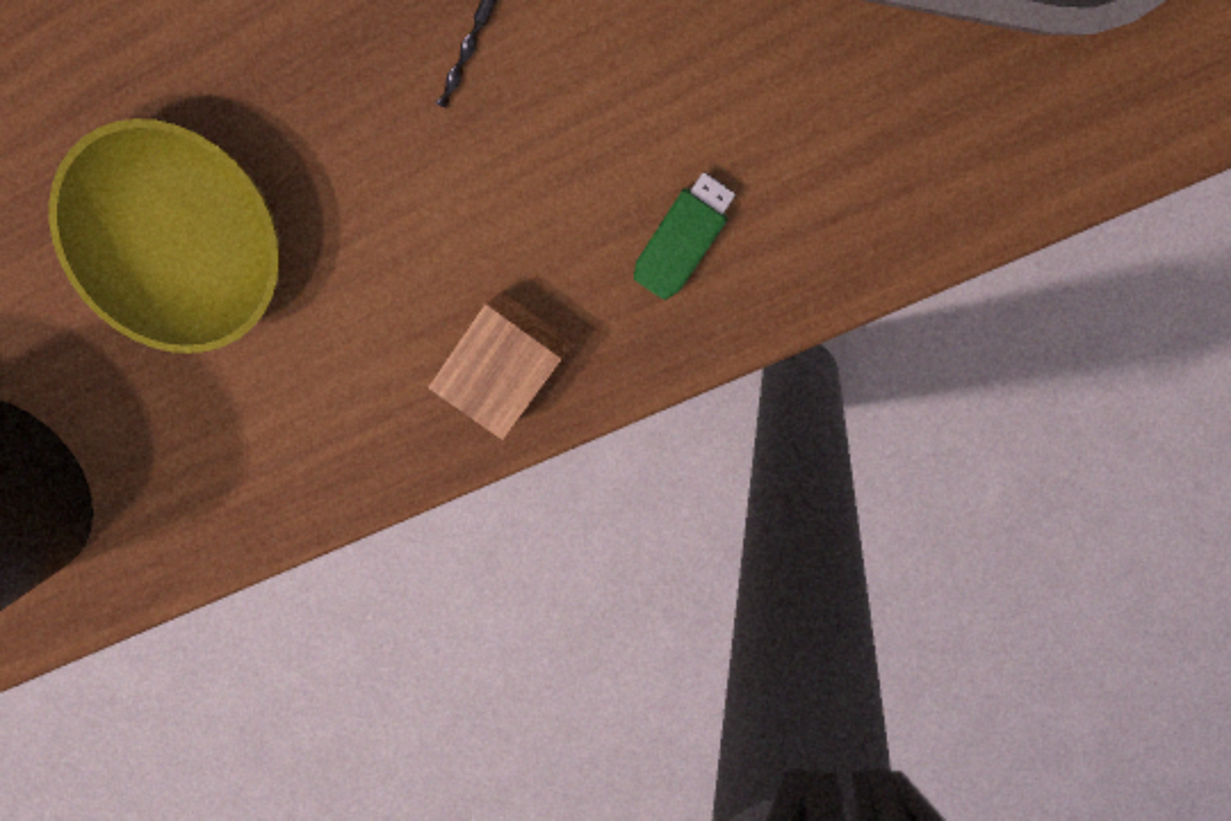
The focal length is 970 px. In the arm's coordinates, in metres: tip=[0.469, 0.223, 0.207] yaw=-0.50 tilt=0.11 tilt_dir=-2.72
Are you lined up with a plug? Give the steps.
Plug: pixel (682, 238)
Where the gripper would land: (808, 225)
Error right in the picture ~ -0.046 m
Error up in the picture ~ -0.003 m
Picture right, in the arm's axes = (cos(yaw), sin(yaw)) = (cos(-0.50), sin(-0.50)) = (0.878, -0.479)
Picture up, in the arm's axes = (-sin(yaw), cos(yaw)) = (0.479, 0.878)
Move = error right * picture right + error up * picture up = -0.046 * (0.878, -0.479) + (-0.003) * (0.479, 0.878) = (-0.042, 0.019) m
Target = tip + move = (0.469, 0.223) + (-0.042, 0.019) = (0.427, 0.242) m
Distance to move = sqrt((-0.042)**2 + 0.019**2) = 0.046 m
Lined up (within 0.02 m)? 0.046 >= 0.02, so no
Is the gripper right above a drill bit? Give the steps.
Drill bit: pixel (466, 51)
Where the gripper would land: (808, 225)
Error right in the picture ~ -0.123 m
Error up in the picture ~ 0.059 m
Picture right, in the arm's axes = (cos(yaw), sin(yaw)) = (cos(-0.50), sin(-0.50)) = (0.878, -0.479)
Picture up, in the arm's axes = (-sin(yaw), cos(yaw)) = (0.479, 0.878)
Move = error right * picture right + error up * picture up = -0.123 * (0.878, -0.479) + 0.059 * (0.479, 0.878) = (-0.080, 0.111) m
Target = tip + move = (0.469, 0.223) + (-0.080, 0.111) = (0.389, 0.334) m
Distance to move = sqrt((-0.080)**2 + 0.111**2) = 0.137 m
Lined up (within 0.02 m)? 0.137 >= 0.02, so no
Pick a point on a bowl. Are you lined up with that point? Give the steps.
Bowl: pixel (165, 236)
Where the gripper would land: (808, 225)
Error right in the picture ~ -0.246 m
Error up in the picture ~ -0.008 m
Picture right, in the arm's axes = (cos(yaw), sin(yaw)) = (cos(-0.50), sin(-0.50)) = (0.878, -0.479)
Picture up, in the arm's axes = (-sin(yaw), cos(yaw)) = (0.479, 0.878)
Move = error right * picture right + error up * picture up = -0.246 * (0.878, -0.479) + (-0.008) * (0.479, 0.878) = (-0.220, 0.111) m
Target = tip + move = (0.469, 0.223) + (-0.220, 0.111) = (0.249, 0.334) m
Distance to move = sqrt((-0.220)**2 + 0.111**2) = 0.246 m
Lined up (within 0.02 m)? 0.246 >= 0.02, so no
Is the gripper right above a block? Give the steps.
Block: pixel (500, 363)
Where the gripper would land: (808, 225)
Error right in the picture ~ -0.114 m
Error up in the picture ~ -0.051 m
Picture right, in the arm's axes = (cos(yaw), sin(yaw)) = (cos(-0.50), sin(-0.50)) = (0.878, -0.479)
Picture up, in the arm's axes = (-sin(yaw), cos(yaw)) = (0.479, 0.878)
Move = error right * picture right + error up * picture up = -0.114 * (0.878, -0.479) + (-0.051) * (0.479, 0.878) = (-0.125, 0.010) m
Target = tip + move = (0.469, 0.223) + (-0.125, 0.010) = (0.344, 0.233) m
Distance to move = sqrt((-0.125)**2 + 0.010**2) = 0.125 m
Lined up (within 0.02 m)? 0.125 >= 0.02, so no
